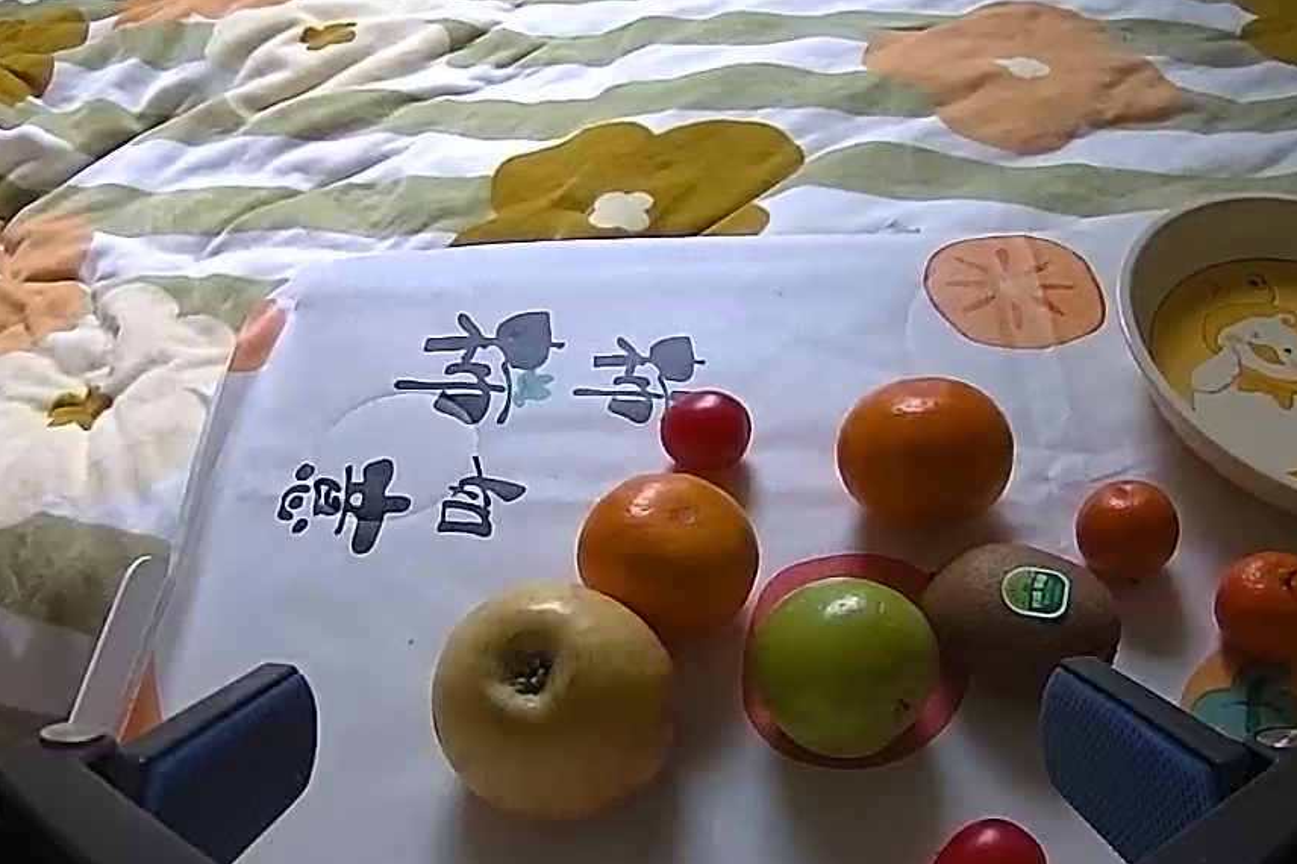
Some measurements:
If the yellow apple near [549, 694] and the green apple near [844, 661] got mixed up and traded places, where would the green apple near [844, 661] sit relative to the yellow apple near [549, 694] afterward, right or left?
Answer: left
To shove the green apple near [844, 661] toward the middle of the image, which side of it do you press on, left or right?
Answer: right
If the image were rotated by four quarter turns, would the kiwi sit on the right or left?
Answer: right
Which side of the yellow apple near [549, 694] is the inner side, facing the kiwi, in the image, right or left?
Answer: right
